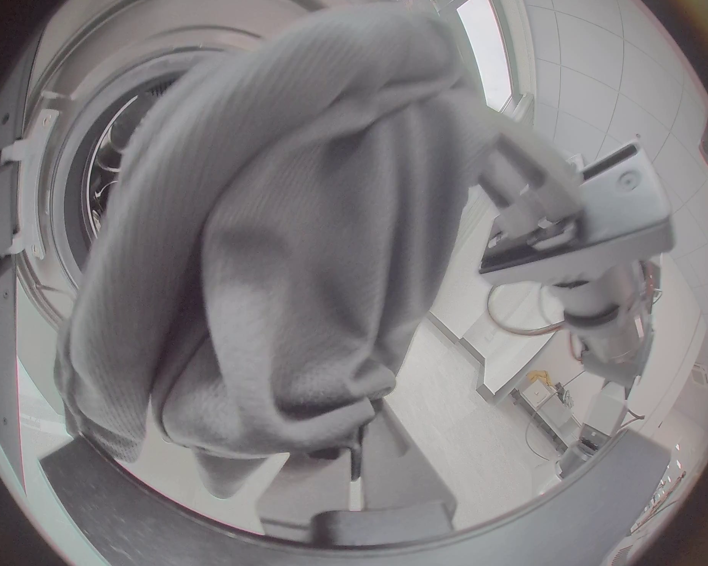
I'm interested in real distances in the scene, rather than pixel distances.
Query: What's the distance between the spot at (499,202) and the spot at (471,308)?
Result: 2.39 metres
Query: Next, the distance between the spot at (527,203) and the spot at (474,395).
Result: 1.80 metres
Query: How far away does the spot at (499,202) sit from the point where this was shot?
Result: 0.08 metres
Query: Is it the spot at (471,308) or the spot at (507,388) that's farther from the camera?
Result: the spot at (471,308)
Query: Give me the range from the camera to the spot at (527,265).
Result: 0.08 metres
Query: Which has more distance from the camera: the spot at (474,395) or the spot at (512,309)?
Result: the spot at (512,309)
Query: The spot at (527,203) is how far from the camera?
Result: 0.07 metres
